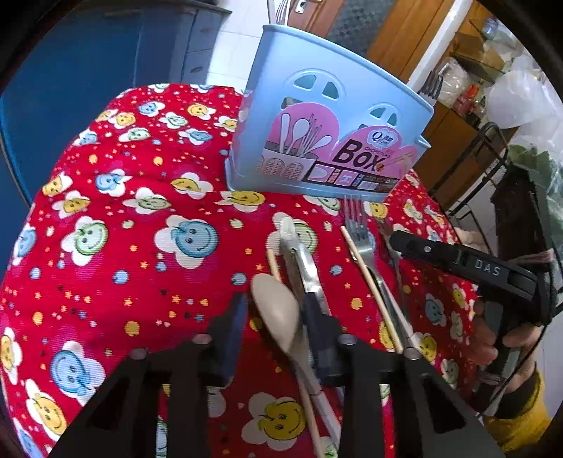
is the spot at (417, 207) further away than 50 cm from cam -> No.
